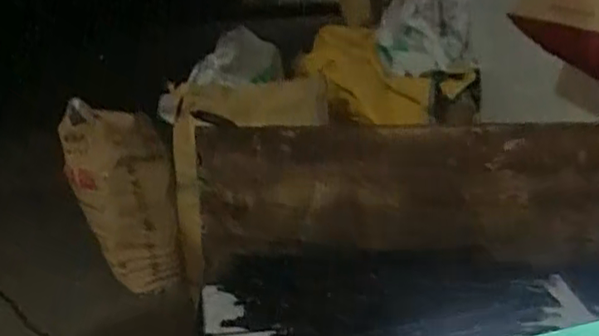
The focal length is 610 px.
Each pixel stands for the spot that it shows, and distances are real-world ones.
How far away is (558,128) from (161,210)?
1.203m

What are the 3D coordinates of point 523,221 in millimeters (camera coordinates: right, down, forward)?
(229, 55, 625)

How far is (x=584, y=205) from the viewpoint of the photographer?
60.7cm

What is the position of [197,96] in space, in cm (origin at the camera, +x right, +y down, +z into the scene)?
(-24.1, -16.9, 145.2)

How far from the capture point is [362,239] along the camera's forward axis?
551 mm

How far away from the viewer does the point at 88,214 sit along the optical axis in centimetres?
165.8

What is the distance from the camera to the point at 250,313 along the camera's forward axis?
0.544 meters

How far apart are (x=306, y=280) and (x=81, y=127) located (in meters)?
1.221

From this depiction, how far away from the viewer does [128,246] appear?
165.5 cm

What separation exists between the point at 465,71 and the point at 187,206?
2.473 feet

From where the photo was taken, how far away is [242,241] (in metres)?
0.577

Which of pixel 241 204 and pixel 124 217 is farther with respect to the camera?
pixel 124 217

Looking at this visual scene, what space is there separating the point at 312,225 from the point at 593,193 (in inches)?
11.08

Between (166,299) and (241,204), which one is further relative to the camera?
(166,299)

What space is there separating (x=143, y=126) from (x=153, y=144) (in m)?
0.050

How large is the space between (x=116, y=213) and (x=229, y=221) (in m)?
1.136

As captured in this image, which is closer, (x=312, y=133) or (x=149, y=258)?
(x=312, y=133)

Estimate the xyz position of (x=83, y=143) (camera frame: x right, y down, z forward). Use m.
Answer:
(-0.566, -0.065, 1.605)

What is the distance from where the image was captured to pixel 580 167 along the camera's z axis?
57.9cm

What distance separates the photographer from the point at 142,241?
64.25 inches

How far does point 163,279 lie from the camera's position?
1.654m
